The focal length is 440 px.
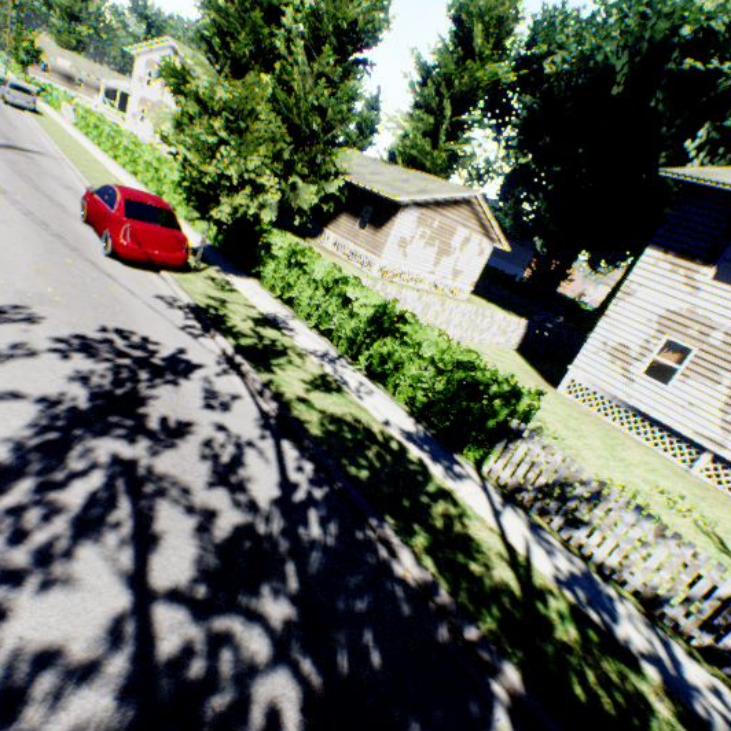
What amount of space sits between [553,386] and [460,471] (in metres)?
12.1

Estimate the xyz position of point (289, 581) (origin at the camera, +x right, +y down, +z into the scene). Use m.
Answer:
(-0.82, 2.32, 4.57)

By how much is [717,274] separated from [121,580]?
2294cm

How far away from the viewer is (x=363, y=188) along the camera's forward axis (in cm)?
2784

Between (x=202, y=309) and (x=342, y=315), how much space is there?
3.47 metres

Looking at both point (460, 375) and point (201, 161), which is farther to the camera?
point (201, 161)

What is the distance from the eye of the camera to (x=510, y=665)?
464cm

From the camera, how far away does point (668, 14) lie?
2510 cm

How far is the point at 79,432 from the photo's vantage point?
526cm

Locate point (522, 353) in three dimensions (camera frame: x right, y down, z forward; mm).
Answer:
(8014, -553, 22973)

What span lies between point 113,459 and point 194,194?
352 inches

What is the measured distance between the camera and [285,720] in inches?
132

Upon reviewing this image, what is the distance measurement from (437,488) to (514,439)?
199cm

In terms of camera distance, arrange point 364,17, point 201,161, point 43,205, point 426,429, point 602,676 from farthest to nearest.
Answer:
point 364,17 > point 43,205 > point 201,161 > point 426,429 > point 602,676

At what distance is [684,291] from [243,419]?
605 inches

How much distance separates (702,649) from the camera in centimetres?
647

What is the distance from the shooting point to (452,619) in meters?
4.97

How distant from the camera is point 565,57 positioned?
1174 inches

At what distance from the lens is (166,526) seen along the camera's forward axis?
4.54m

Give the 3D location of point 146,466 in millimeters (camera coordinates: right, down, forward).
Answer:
(-2688, 1242, 5215)

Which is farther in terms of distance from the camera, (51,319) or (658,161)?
(658,161)

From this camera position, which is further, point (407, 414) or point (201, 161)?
point (201, 161)

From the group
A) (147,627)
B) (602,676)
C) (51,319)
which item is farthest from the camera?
(51,319)
